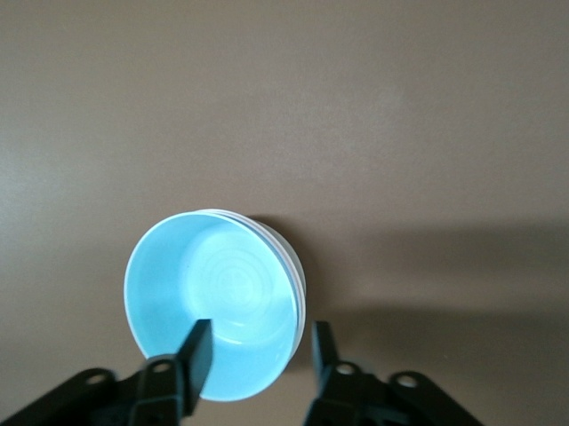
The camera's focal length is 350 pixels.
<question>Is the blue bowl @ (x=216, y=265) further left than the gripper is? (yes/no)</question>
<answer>Yes.</answer>
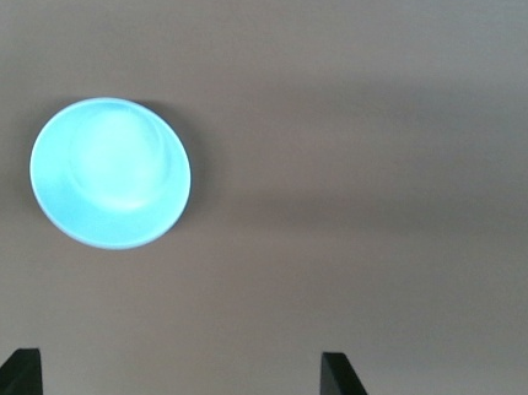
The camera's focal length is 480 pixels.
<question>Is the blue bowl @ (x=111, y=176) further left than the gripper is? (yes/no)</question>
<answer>Yes.</answer>
